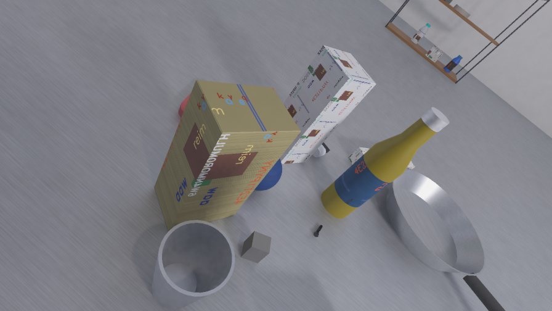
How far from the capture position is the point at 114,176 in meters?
0.355

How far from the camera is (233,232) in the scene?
0.388 meters

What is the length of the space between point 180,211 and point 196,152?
3.30 inches

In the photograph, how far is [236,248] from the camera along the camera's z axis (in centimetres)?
37.5

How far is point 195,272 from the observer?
1.063ft

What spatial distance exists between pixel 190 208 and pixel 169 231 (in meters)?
0.059

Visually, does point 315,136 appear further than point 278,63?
No

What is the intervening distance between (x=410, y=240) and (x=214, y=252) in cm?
39.7

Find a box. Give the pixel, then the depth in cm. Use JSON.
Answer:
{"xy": [222, 150], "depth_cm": 25.3}

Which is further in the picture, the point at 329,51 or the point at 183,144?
the point at 329,51

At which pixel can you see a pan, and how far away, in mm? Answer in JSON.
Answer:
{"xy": [438, 231], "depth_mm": 636}

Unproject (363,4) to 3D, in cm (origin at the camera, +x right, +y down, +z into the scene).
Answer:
(62.3, -108.1, 206.3)

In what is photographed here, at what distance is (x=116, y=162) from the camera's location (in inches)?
14.47

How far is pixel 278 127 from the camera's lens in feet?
0.904

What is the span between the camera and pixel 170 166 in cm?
32.3

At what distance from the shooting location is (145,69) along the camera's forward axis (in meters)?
0.504

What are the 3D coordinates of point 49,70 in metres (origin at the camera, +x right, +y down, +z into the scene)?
(-0.318, -0.119, 0.405)

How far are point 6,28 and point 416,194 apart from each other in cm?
82.2

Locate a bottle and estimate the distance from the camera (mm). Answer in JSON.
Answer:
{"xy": [380, 166], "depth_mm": 422}

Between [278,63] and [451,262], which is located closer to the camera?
[451,262]
